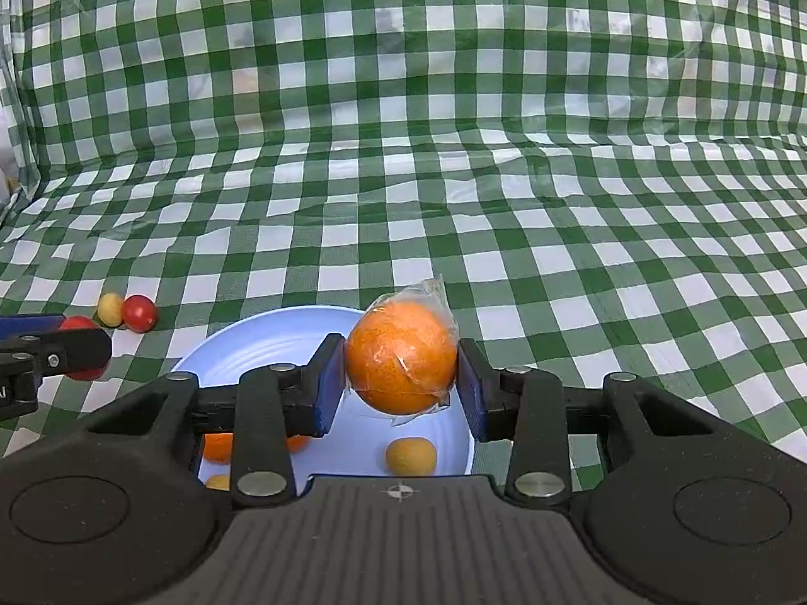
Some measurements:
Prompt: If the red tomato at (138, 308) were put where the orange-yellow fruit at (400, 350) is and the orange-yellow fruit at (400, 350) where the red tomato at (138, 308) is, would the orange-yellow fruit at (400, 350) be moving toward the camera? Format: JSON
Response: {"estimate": "no"}

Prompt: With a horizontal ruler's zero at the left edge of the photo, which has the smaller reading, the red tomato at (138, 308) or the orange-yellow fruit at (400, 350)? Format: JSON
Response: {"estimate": "the red tomato"}

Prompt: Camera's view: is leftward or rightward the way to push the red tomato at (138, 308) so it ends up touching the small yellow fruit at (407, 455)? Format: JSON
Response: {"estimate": "rightward"}

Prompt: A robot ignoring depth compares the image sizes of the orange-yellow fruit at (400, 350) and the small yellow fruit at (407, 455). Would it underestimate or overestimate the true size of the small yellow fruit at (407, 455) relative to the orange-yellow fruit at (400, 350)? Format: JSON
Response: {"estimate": "underestimate"}

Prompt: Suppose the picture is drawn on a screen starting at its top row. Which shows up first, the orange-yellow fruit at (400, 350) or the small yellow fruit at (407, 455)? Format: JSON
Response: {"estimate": "the orange-yellow fruit"}

